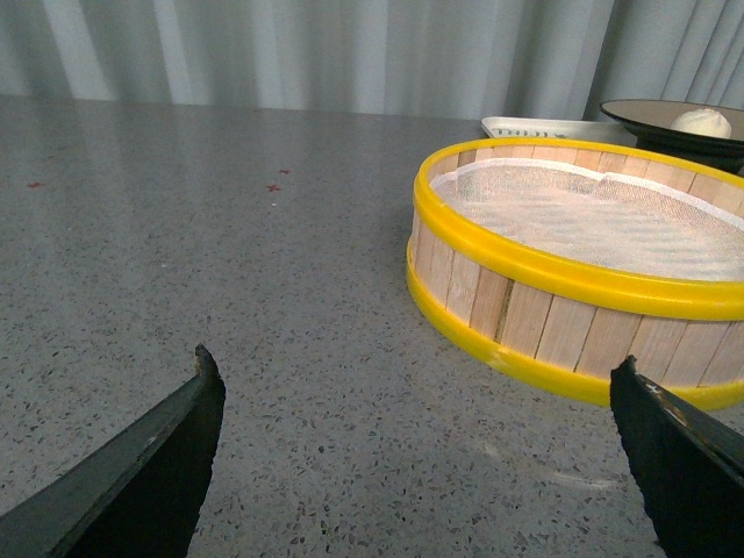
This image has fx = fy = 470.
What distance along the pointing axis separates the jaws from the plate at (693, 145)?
About 34.1 centimeters.
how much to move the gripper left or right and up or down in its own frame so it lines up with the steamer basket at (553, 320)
Go 7.1 centimeters right and 4.5 centimeters down.
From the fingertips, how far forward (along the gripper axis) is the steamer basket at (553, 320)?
Still 9.0 centimeters.
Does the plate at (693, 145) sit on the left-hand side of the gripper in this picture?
No
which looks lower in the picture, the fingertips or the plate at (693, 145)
The fingertips are lower in the picture.
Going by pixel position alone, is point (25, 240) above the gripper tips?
Yes.
